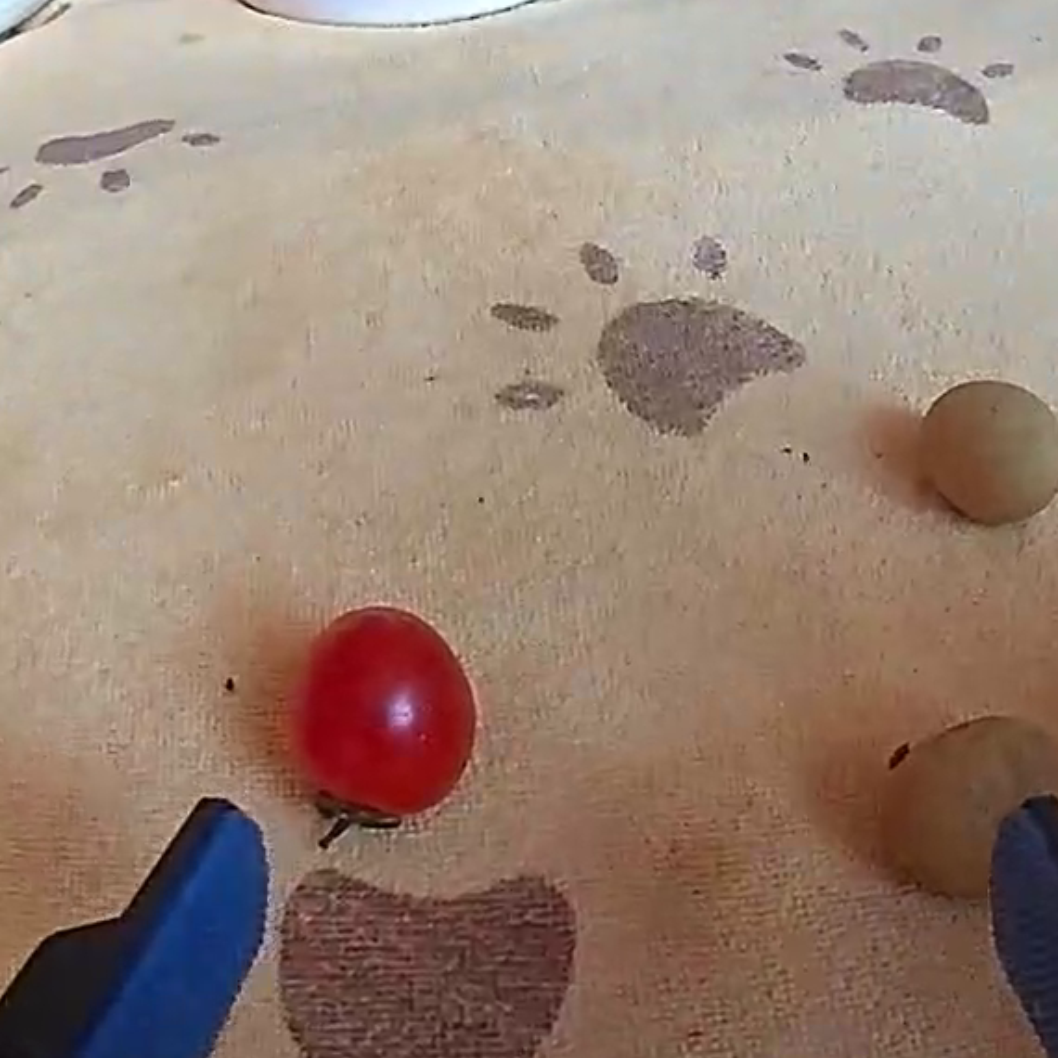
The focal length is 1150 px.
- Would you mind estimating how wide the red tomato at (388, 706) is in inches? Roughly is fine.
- Just about 1 in.
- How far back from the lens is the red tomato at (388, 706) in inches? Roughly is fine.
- Around 6 in.
